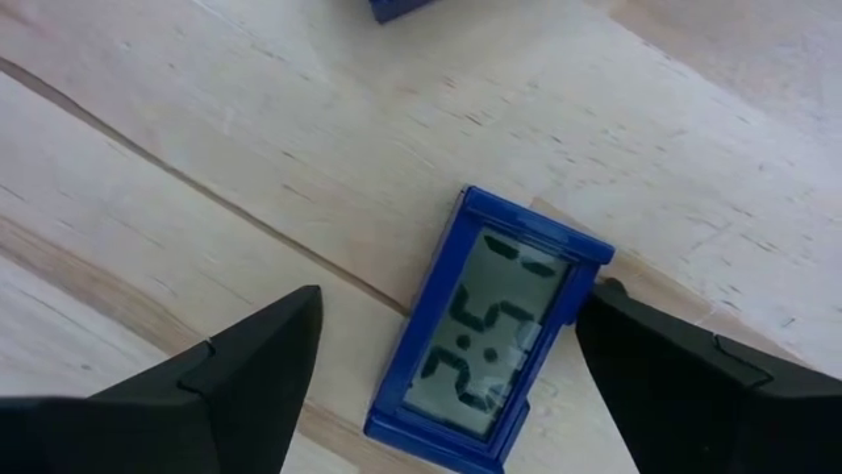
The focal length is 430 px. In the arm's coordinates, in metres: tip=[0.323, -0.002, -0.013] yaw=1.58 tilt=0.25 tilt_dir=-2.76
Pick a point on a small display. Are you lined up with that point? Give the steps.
Small display: at (487, 333)
Going straight down, the gripper lands at: (459, 305)
Offset right in the picture: about 0.007 m
Offset up in the picture: about -0.003 m
Picture right, in the arm's axes = (cos(yaw), sin(yaw)) = (cos(1.58), sin(1.58)) = (-0.009, 1.000)
Picture up, in the arm's axes = (-sin(yaw), cos(yaw)) = (-1.000, -0.009)
Move = offset right * picture right + offset up * picture up = 0.007 * (-0.009, 1.000) + (-0.003) * (-1.000, -0.009) = (0.003, 0.007) m
New position = tip + move = (0.323, -0.002) + (0.003, 0.007) = (0.326, 0.005) m
Length of the move = sqrt(0.003^2 + 0.007^2) = 0.008 m
Lined up (within 0.02 m)? 0.008 < 0.02, so yes
